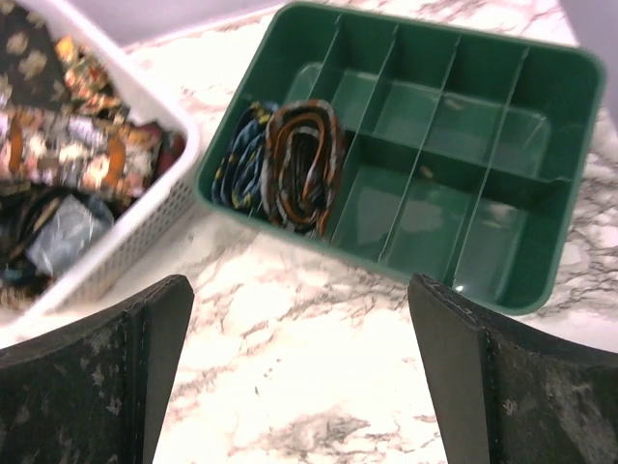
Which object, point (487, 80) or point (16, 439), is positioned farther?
point (487, 80)

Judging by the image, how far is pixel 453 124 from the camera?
0.406 m

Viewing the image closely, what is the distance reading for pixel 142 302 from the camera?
111 millimetres

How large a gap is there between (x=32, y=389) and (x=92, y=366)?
18mm

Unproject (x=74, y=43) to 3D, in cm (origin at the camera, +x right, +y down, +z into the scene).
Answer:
(-29.2, -23.4, 46.0)

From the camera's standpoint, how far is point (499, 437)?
0.077 meters

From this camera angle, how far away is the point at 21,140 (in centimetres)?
33.8

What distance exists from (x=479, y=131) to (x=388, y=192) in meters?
0.117

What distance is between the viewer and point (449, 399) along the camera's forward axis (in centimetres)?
10.6

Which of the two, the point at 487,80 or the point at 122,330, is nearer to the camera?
the point at 122,330

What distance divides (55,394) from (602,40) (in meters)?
0.537

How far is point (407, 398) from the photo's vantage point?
344 millimetres

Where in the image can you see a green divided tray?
(503, 144)

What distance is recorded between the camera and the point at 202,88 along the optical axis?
0.478 meters

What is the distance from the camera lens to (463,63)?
0.371 m

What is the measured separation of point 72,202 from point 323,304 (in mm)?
246

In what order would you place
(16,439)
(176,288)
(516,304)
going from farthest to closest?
1. (516,304)
2. (176,288)
3. (16,439)

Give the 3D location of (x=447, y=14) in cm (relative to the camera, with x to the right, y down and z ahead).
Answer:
(16.1, -26.1, 44.6)
